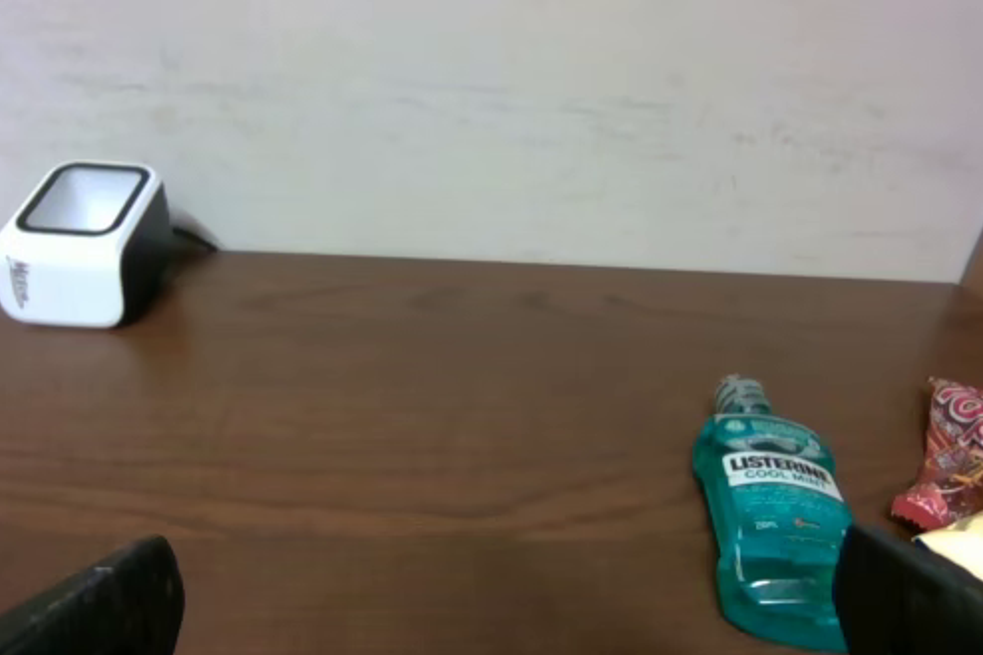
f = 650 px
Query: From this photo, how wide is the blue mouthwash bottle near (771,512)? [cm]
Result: Roughly 6.7 centimeters
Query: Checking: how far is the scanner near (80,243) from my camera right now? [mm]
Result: Roughly 442 millimeters
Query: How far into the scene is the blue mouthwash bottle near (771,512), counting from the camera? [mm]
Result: Roughly 305 millimeters
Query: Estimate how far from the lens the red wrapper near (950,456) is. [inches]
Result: Roughly 15.2 inches
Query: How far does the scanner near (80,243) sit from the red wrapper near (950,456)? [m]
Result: Roughly 0.580 meters
